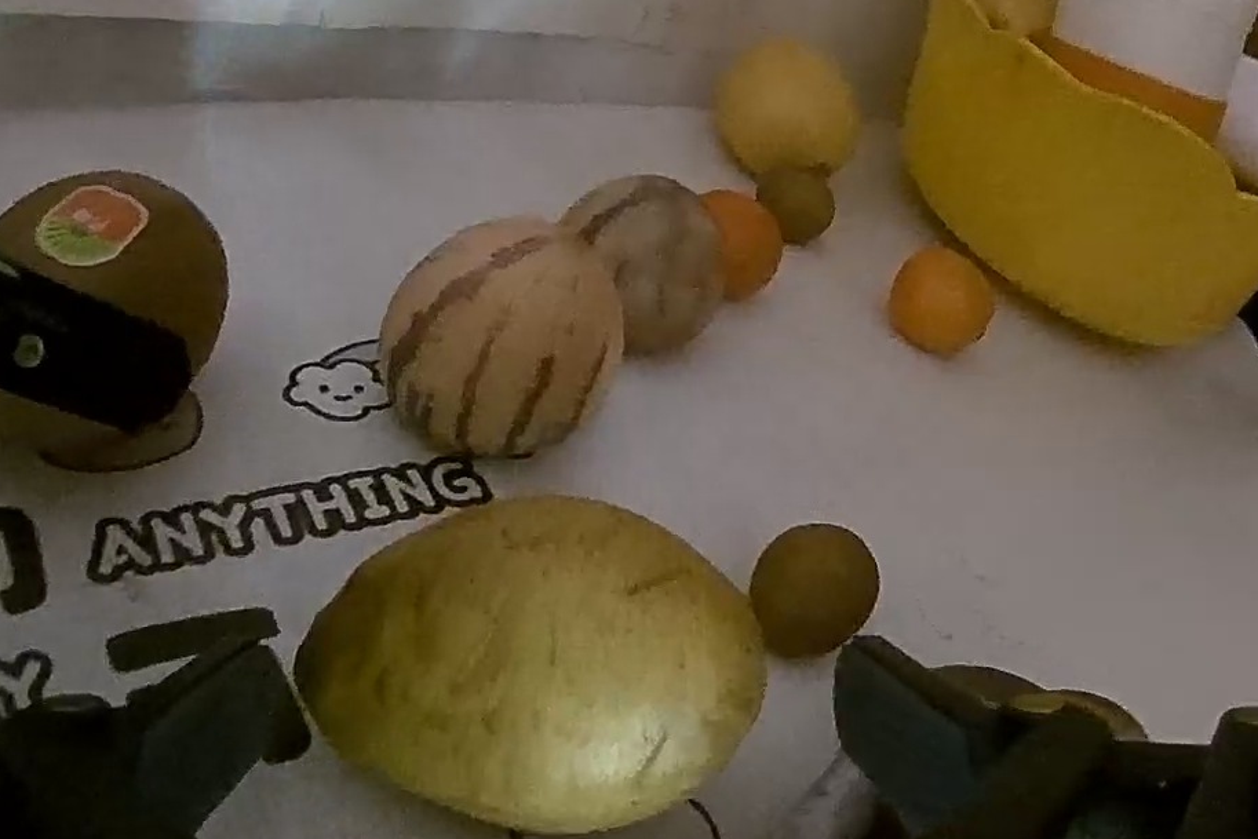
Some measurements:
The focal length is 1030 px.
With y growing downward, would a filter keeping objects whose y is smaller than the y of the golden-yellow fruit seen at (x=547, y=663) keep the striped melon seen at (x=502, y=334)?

yes

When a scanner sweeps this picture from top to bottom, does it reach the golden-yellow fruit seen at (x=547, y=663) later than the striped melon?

yes

